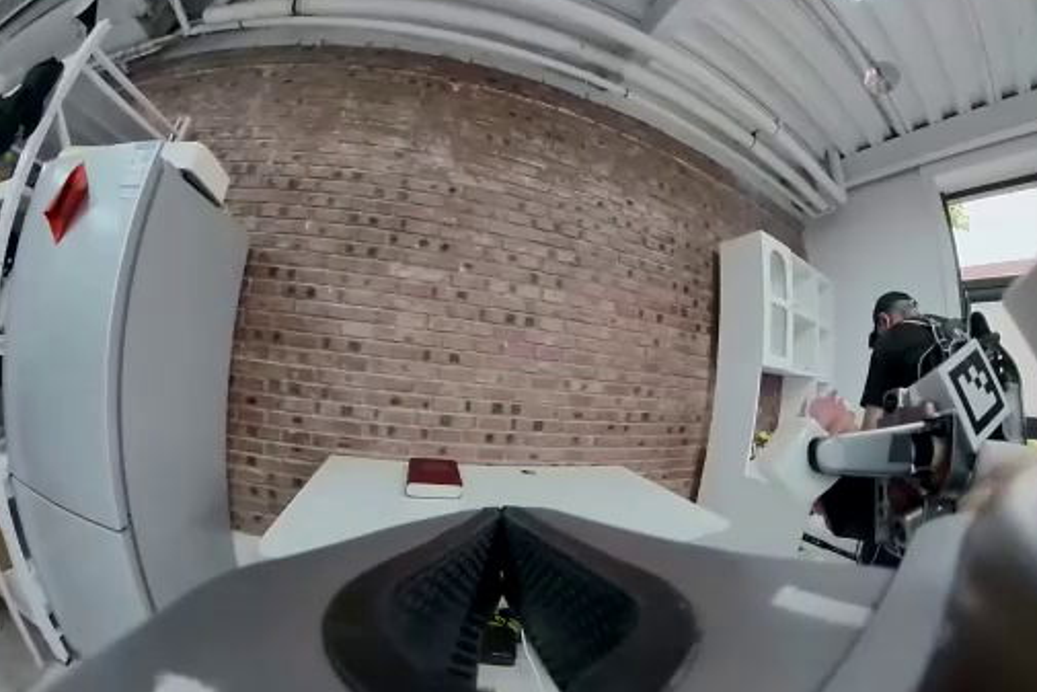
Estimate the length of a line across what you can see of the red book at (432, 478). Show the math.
True span ~ 15.8 cm
Opposite edges: (407, 478), (461, 478)
Apparent span = 461 - 407 = 54 px
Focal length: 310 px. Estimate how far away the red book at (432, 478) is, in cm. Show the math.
Depth = focal length * true span / apparent span = 310 * 15.8 / 54 = 90.7 cm
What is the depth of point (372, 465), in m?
1.007
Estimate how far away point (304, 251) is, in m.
0.991
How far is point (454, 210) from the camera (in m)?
1.148
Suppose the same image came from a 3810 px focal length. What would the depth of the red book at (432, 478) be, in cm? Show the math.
Depth = focal length * true span / apparent span = 3810 * 15.8 / 54 = 1114.8 cm
